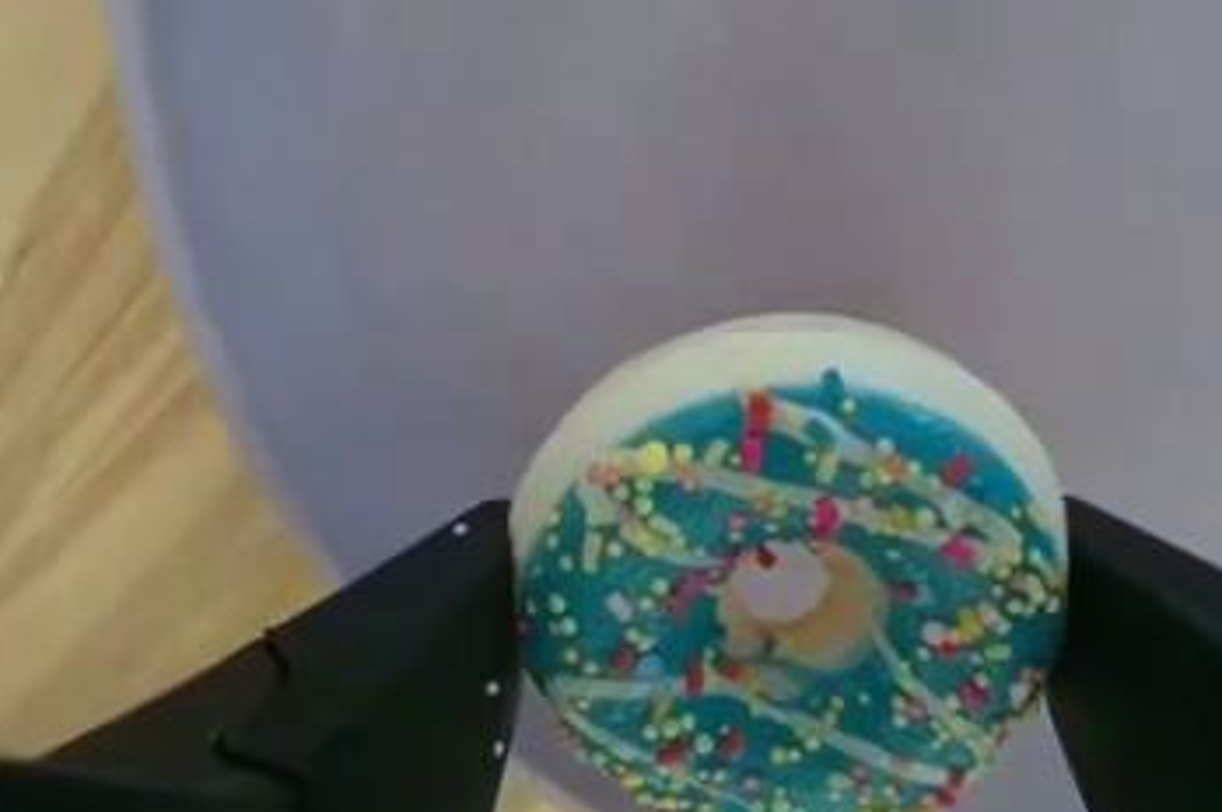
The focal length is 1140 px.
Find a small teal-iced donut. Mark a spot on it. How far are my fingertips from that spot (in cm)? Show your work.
Where the fingertips would meet: pixel (788, 555), depth ≈ 11.0 cm
Small teal-iced donut: pixel (789, 509), depth ≈ 8.8 cm
Forward = object depth - fingertip depth = 8.8 - 11.0 = -2.2 cm
Right of the fingertips ≈ -0.2 cm
Down from the fingertips ≈ -0.7 cm
Distance = √(forward² + right² + down²) = √((-2.2)² + (-0.2)² + (-0.7)²) = 2.3 cm
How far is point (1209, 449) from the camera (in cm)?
11.8
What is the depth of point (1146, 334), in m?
0.114
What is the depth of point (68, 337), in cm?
13.1
